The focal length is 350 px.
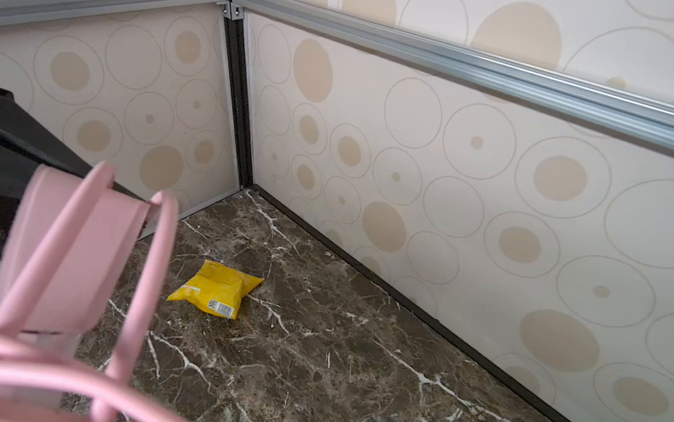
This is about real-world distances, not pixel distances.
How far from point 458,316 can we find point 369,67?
0.45 metres

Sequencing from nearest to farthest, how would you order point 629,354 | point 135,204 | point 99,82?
point 135,204
point 629,354
point 99,82

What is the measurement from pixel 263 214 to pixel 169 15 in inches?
16.72

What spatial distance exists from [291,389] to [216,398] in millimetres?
118

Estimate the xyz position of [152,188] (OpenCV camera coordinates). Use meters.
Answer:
(-0.432, -0.048, 0.787)

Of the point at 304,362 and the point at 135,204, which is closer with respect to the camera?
the point at 135,204

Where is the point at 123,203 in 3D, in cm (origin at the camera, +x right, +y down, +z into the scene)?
(-8.9, -0.3, 13.8)

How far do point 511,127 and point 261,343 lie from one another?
1.628 ft

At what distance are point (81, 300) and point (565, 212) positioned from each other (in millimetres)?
542

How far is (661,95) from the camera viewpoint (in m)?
0.39

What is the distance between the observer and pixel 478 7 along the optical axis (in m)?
0.47

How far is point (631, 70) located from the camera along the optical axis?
0.39 meters

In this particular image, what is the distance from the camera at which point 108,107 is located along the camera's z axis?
0.65m

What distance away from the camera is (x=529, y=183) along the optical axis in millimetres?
505

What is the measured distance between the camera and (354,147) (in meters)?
0.69

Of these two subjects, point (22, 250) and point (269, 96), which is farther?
point (269, 96)

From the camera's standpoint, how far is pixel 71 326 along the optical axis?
0.312 feet

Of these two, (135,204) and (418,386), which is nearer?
(135,204)

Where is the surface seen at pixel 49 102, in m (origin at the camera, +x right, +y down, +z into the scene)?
(-0.493, -0.173, 0.572)

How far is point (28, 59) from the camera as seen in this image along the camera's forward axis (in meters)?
0.53

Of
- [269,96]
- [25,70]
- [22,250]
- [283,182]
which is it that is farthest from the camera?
[283,182]

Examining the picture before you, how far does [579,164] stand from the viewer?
1.496 ft

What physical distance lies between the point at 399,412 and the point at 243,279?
1.113ft
